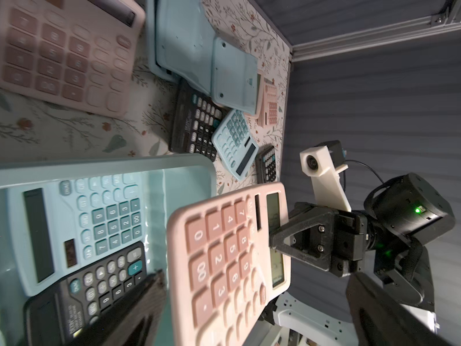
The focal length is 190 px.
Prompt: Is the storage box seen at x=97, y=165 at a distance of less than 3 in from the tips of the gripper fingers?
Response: no

